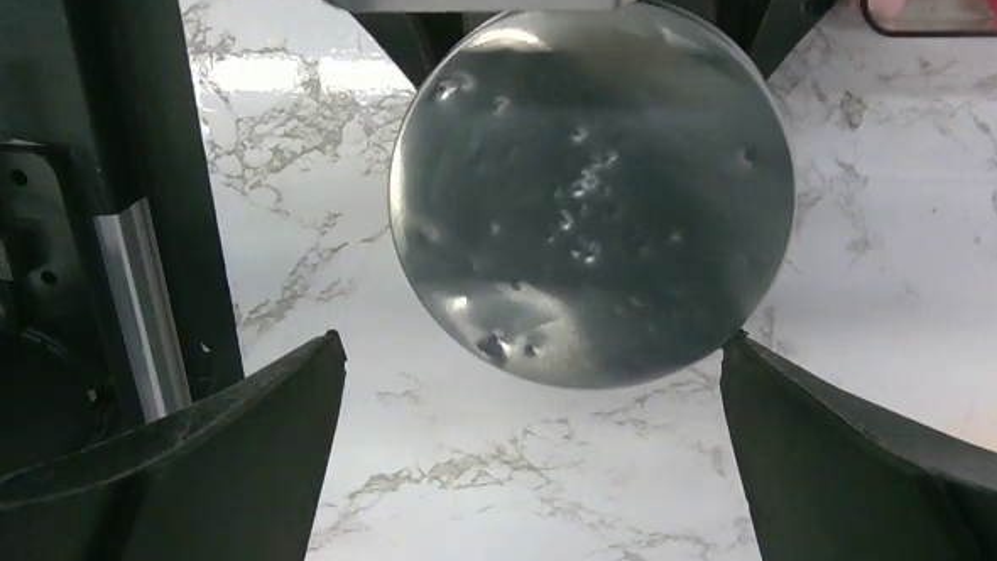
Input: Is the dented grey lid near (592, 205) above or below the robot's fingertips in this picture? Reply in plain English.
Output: In the picture, the dented grey lid near (592, 205) is above the robot's fingertips.
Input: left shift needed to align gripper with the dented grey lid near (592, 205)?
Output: No
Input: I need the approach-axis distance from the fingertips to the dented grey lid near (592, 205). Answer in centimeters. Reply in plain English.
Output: 1.5 cm or so.
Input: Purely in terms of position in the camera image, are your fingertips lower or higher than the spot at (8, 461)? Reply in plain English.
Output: The fingertips are higher in the camera image.
